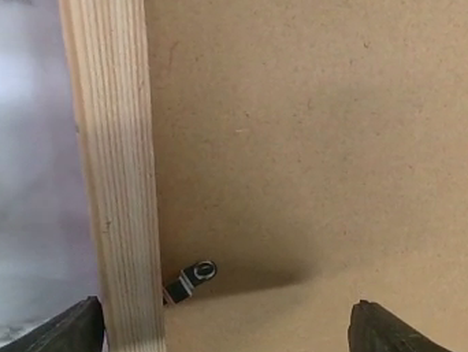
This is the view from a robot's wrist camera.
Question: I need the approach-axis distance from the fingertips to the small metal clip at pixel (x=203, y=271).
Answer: Approximately 1.3 centimetres.

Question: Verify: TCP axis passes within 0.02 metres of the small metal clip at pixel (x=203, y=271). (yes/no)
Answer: yes

